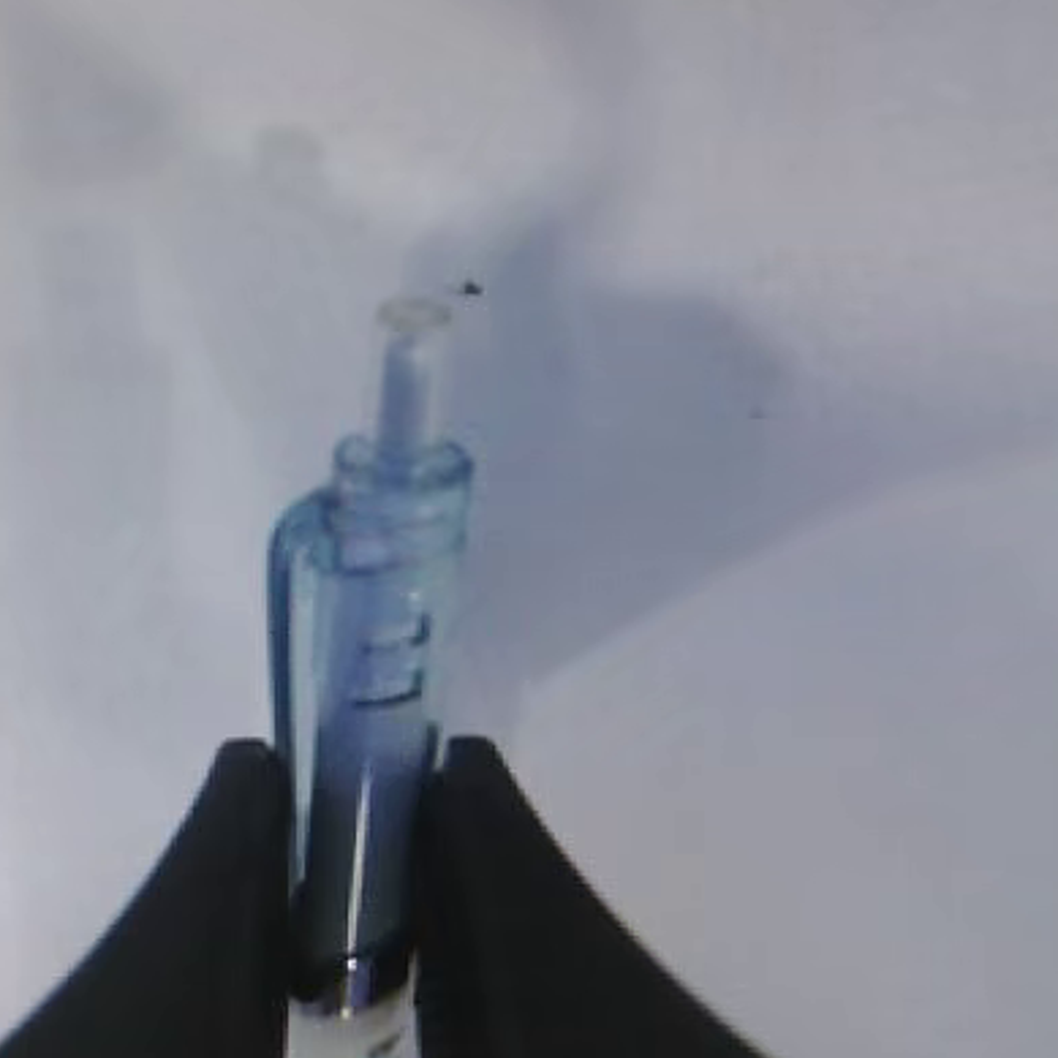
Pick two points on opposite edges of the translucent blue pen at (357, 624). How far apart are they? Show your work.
Physical span ≈ 6.3 cm
Opposite edges: (312, 1007), (396, 302)
Span in pixels = √((396 - 312)² + (1007 - 302)²) = 710 px
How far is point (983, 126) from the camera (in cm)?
11.8
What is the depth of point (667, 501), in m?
0.132
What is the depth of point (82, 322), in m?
0.126
